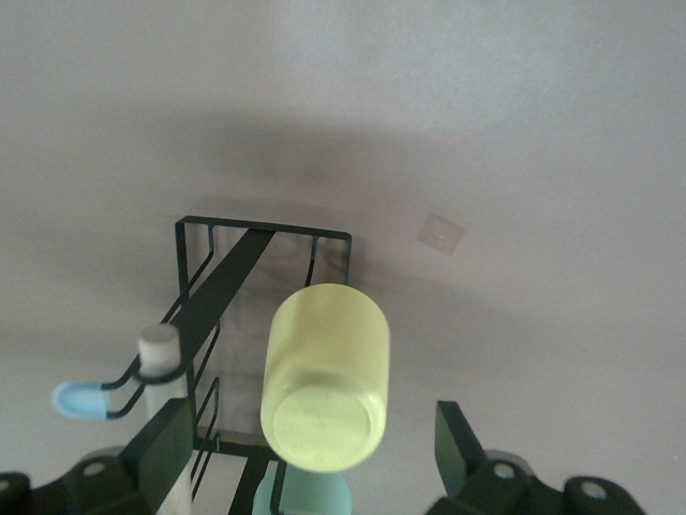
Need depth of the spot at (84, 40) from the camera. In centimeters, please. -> 27.0
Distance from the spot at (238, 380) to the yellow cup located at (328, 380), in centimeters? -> 21.2
